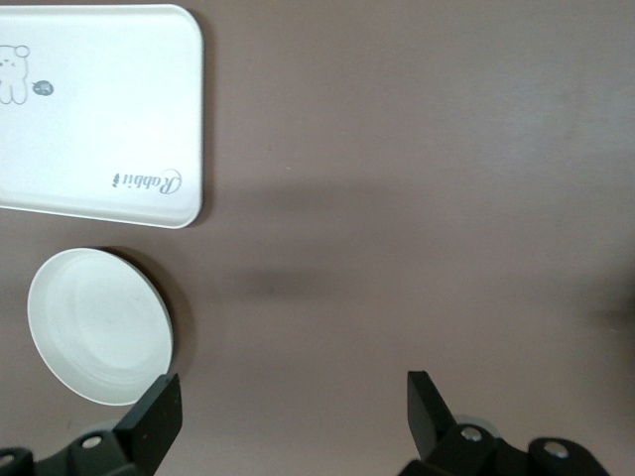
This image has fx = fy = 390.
Would the gripper fingertips be able to reach the plate at [100, 326] by moving at most 20 centimeters in a straight line? Return JSON.
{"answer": false}
Which direction, right or left, takes the gripper farther from the tray at [102, 81]? Return JSON.
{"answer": "right"}
Which direction on screen, down or up, brings the plate at [100, 326] to the tray at [102, 81]? Return JSON.
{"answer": "up"}
